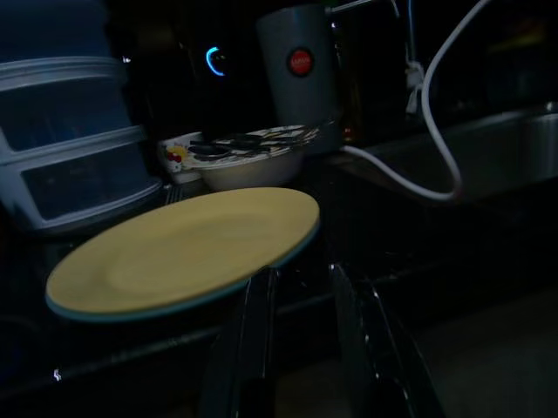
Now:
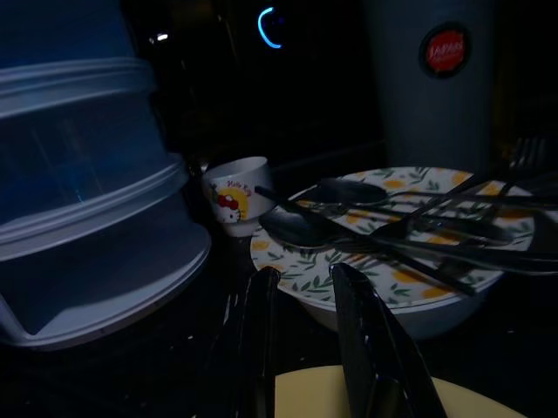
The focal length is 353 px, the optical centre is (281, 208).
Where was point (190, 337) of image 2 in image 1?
hidden
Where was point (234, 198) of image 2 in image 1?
[179, 154]
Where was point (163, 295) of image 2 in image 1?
[130, 201]
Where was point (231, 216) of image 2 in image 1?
[176, 167]
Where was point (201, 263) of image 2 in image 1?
[155, 189]
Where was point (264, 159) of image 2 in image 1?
[200, 132]
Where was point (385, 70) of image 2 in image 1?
[270, 74]
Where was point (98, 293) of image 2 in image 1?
[86, 204]
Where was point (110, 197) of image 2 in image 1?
[100, 135]
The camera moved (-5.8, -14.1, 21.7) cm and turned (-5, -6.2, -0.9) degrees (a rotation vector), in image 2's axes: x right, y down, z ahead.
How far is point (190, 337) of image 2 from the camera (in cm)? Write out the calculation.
Match in image 1: hidden, so can't triangulate
Depth by eye ~ 27.8 cm
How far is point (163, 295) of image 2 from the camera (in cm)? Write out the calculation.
Match in image 1: (130, 201)
Lens distortion: small
With the camera's turn undone = (130, 201) rotated by (5, 6.2, 0.9) degrees = (173, 169)
Shift in y = 169 - 295 = -126 px
Pixels from centre = 169 - 208 = -39 px
Depth = (focal length * move down - pixels from centre * move ahead) / shift = (353 * (-14.1) - (-39) * 21.7) / (-126) = (-4977.3 - (-846.3)) / (-126) = -4131 / (-126) = 32.8 cm
